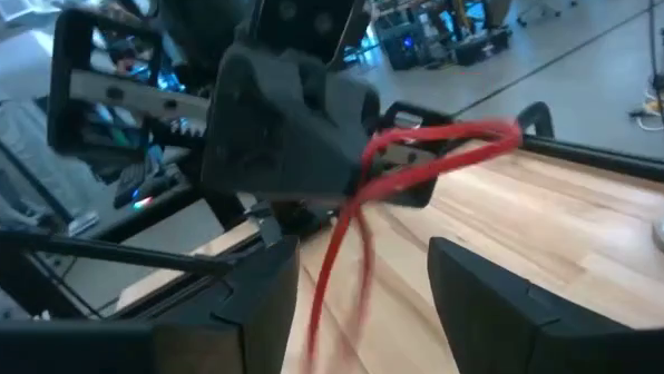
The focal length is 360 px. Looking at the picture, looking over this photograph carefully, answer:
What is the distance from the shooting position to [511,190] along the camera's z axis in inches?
19.45

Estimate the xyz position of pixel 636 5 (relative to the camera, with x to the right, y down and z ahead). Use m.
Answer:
(3.044, -1.819, 3.526)

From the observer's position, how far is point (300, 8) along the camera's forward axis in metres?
0.170

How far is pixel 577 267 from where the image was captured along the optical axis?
1.148ft

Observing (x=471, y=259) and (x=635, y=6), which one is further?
(x=635, y=6)

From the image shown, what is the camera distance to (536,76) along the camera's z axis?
10.012 ft

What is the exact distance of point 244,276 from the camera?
0.075 meters

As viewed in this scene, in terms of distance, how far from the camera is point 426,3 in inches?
170.75

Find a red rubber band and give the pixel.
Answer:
(398, 163)

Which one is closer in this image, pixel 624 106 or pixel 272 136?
pixel 272 136

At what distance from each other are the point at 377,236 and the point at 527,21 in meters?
5.088

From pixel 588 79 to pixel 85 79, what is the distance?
3269mm

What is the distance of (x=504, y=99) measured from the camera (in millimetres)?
2934

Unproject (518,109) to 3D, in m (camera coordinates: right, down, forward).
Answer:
(1.403, -0.582, 2.674)

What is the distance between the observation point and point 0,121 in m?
3.504

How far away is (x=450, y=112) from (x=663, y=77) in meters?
1.389

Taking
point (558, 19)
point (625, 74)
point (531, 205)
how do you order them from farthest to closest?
1. point (558, 19)
2. point (625, 74)
3. point (531, 205)

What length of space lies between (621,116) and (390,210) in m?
2.204
